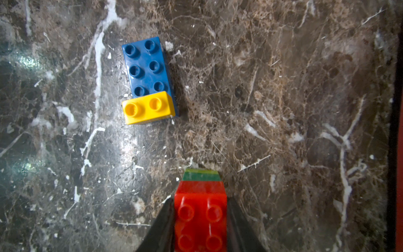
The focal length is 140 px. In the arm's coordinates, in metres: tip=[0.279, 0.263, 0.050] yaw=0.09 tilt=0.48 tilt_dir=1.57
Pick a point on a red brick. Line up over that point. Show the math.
Red brick: at (201, 218)
Where the gripper would land: (201, 205)
Gap right in the picture ≈ -0.002 m
Gap up in the picture ≈ 0.000 m
Picture right, in the arm's axes = (cos(yaw), sin(yaw)) = (cos(0.09), sin(0.09)) = (0.996, 0.090)
Picture up, in the arm's axes = (-sin(yaw), cos(yaw)) = (-0.090, 0.996)
Move = gap right × picture right + gap up × picture up = -0.002 × (0.996, 0.090) + 0.000 × (-0.090, 0.996) = (-0.002, 0.000) m
Goal = tip + move = (0.279, 0.263) + (-0.002, 0.000) = (0.277, 0.263) m
Length of the move = √((-0.002)² + 0.000²) = 0.002 m
Lined up before the move (within 0.02 m)? 0.002 < 0.02, so yes
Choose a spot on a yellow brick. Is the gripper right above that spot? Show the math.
Yellow brick: at (148, 108)
Where the gripper would land: (201, 205)
Gap right in the picture ≈ -0.038 m
Gap up in the picture ≈ 0.062 m
Picture right, in the arm's axes = (cos(yaw), sin(yaw)) = (cos(0.09), sin(0.09)) = (0.996, 0.090)
Picture up, in the arm's axes = (-sin(yaw), cos(yaw)) = (-0.090, 0.996)
Move = gap right × picture right + gap up × picture up = -0.038 × (0.996, 0.090) + 0.062 × (-0.090, 0.996) = (-0.043, 0.058) m
Goal = tip + move = (0.279, 0.263) + (-0.043, 0.058) = (0.236, 0.321) m
Length of the move = √((-0.043)² + 0.058²) = 0.072 m
Lined up (within 0.02 m)? 0.072 ≥ 0.02, so no
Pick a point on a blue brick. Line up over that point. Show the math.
Blue brick: at (146, 65)
Where the gripper would land: (201, 205)
Gap right in the picture ≈ -0.047 m
Gap up in the picture ≈ 0.097 m
Picture right, in the arm's axes = (cos(yaw), sin(yaw)) = (cos(0.09), sin(0.09)) = (0.996, 0.090)
Picture up, in the arm's axes = (-sin(yaw), cos(yaw)) = (-0.090, 0.996)
Move = gap right × picture right + gap up × picture up = -0.047 × (0.996, 0.090) + 0.097 × (-0.090, 0.996) = (-0.056, 0.092) m
Goal = tip + move = (0.279, 0.263) + (-0.056, 0.092) = (0.223, 0.355) m
Length of the move = √((-0.056)² + 0.092²) = 0.108 m
Lined up before the move (within 0.02 m)? 0.108 ≥ 0.02, so no
